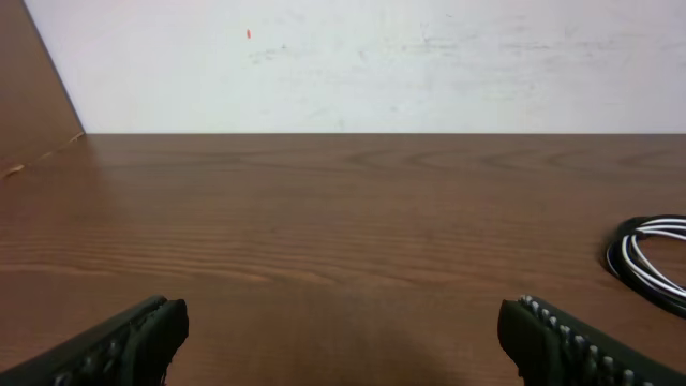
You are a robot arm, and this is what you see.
what is distance of point (182,63) to the camera

approximately 0.578 m

Where along the depth axis is point (391,295), counting from the camera?

approximately 0.308 m

Locate a wall and estimate the distance from the camera (m).

(429,64), 0.547 m

